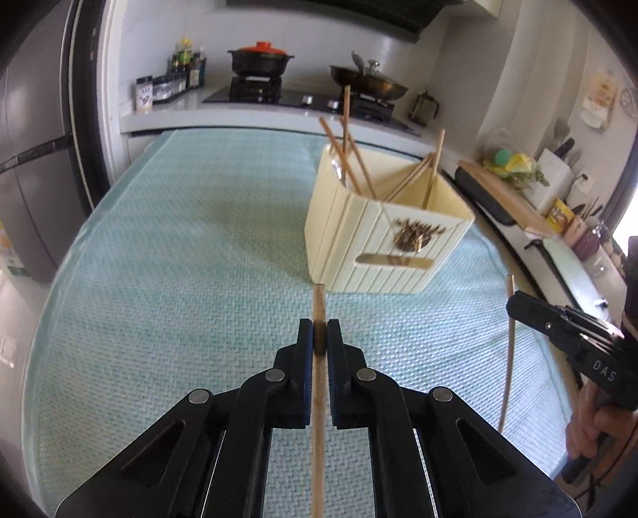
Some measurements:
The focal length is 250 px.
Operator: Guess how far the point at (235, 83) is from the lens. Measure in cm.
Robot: about 65.9 centimeters
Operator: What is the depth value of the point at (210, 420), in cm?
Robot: about 6.0 centimeters
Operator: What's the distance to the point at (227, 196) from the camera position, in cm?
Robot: about 36.3 centimeters
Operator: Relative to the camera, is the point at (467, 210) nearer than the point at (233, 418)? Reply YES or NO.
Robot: NO
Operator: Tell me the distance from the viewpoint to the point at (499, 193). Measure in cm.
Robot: about 51.0 centimeters
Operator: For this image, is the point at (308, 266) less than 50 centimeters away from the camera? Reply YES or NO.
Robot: YES
